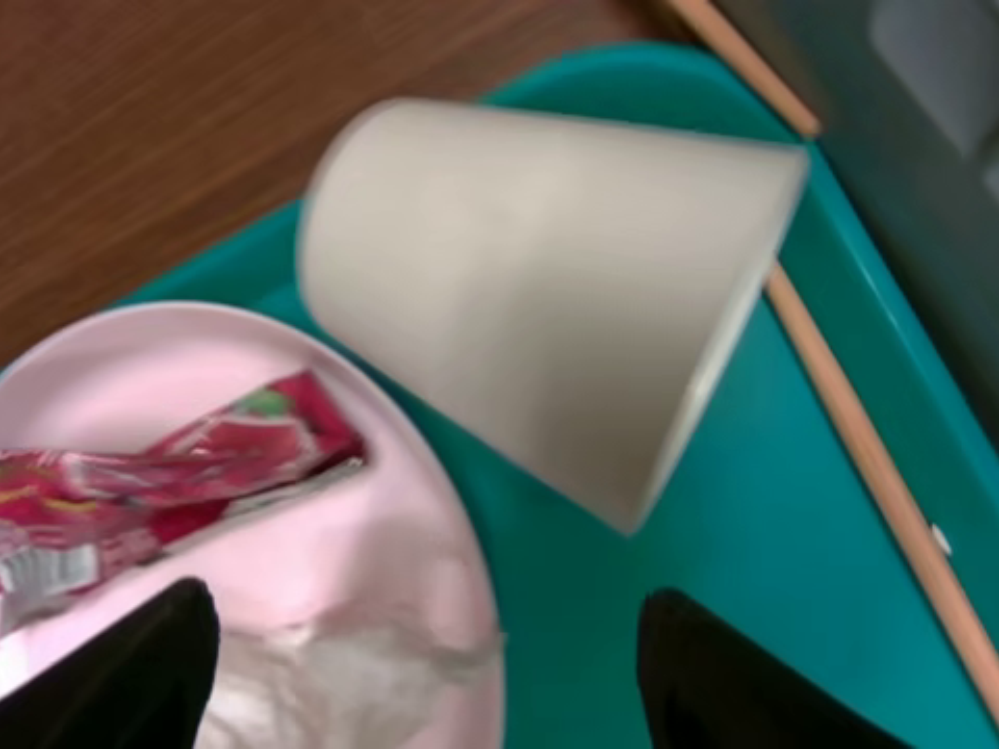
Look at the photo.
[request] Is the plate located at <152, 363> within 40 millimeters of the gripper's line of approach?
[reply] no
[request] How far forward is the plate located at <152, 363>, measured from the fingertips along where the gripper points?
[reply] 105 millimeters
